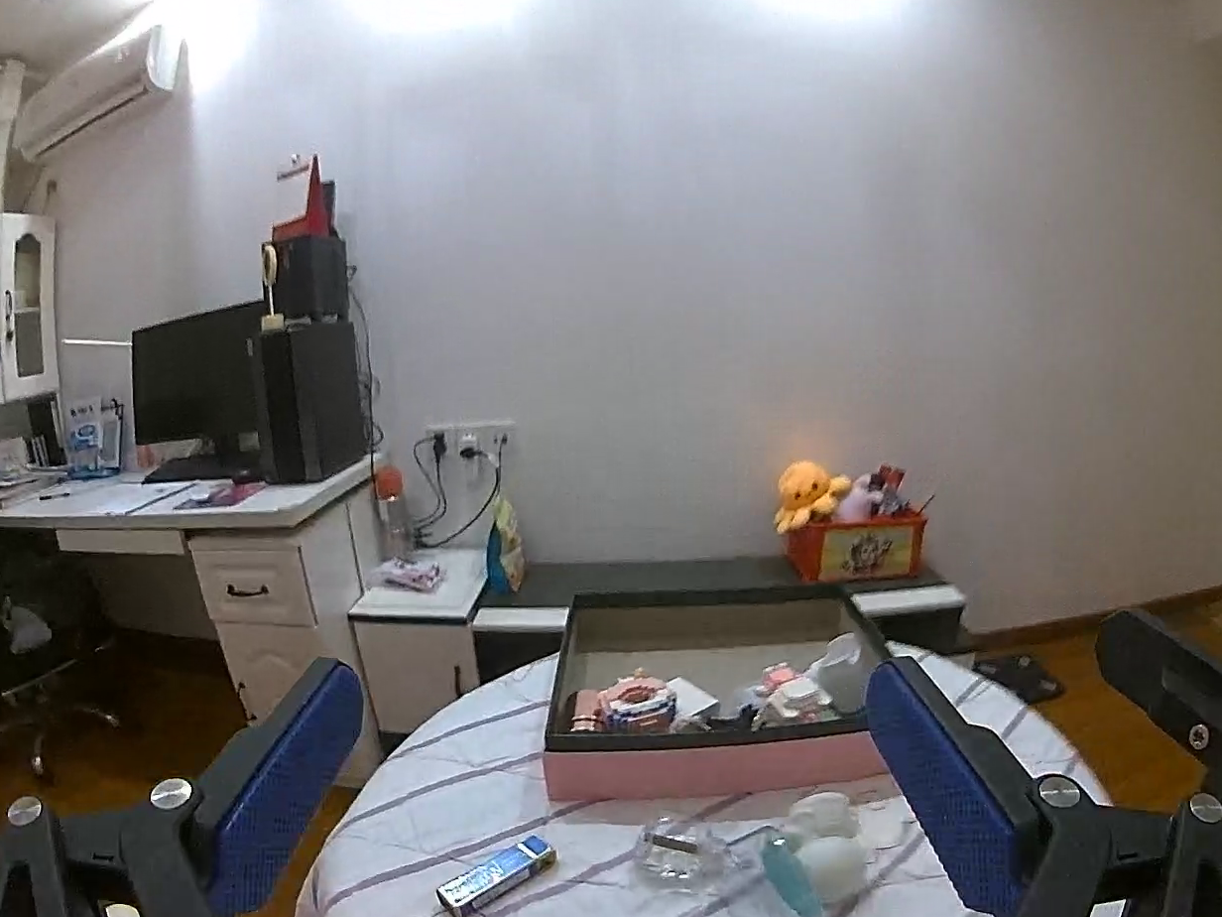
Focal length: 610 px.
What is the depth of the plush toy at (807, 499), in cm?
147.0
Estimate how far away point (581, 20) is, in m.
1.275
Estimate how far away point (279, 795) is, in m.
0.073
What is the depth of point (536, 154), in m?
1.368
